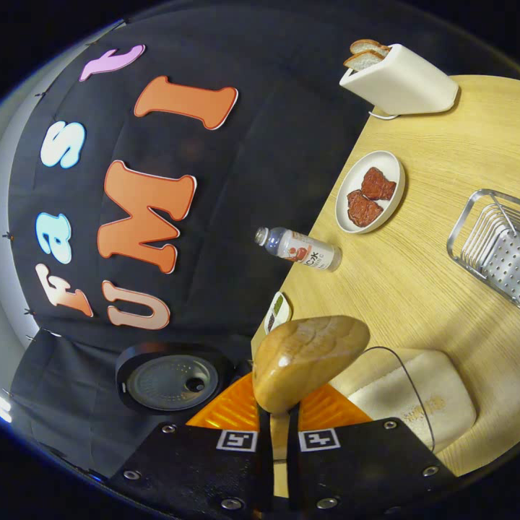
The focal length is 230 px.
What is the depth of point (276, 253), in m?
0.474
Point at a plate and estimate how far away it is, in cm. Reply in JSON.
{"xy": [380, 159], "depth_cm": 40.6}
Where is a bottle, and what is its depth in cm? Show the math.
Position in the image: (288, 244)
Edge pixels: (255, 233), (339, 261)
Size in pixels = sqrt((339 - 255)**2 + (261 - 233)**2) = 89 px
Actual size ~ 19.0 cm
Depth = focal length * actual size / size in pixels = 230 * 19.0 / 89 = 49.1 cm
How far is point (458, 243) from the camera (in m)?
0.230
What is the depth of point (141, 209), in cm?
61.0
